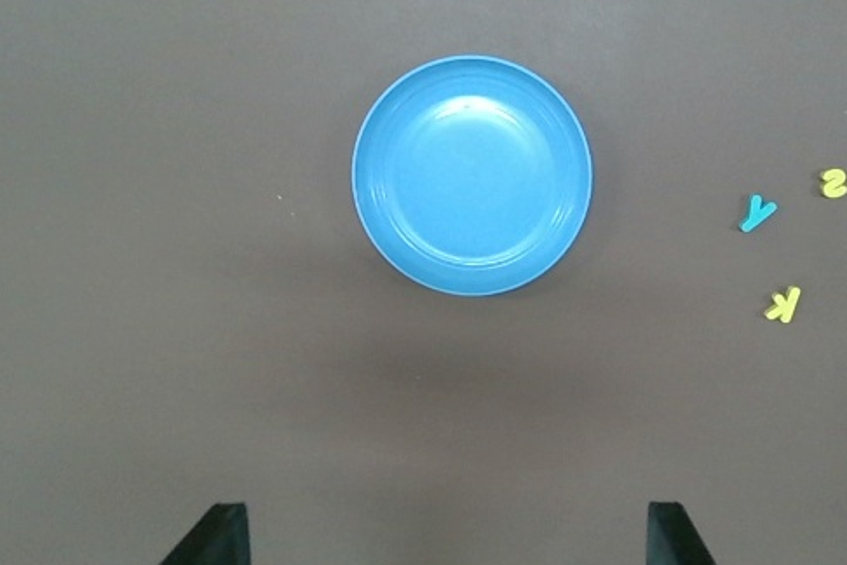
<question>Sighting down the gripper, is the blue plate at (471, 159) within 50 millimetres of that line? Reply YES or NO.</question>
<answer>NO.</answer>
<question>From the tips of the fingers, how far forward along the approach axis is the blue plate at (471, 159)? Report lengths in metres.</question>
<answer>0.415 metres.</answer>
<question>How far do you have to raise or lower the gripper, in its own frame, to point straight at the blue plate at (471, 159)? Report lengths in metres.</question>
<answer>Up: 0.112 metres.</answer>
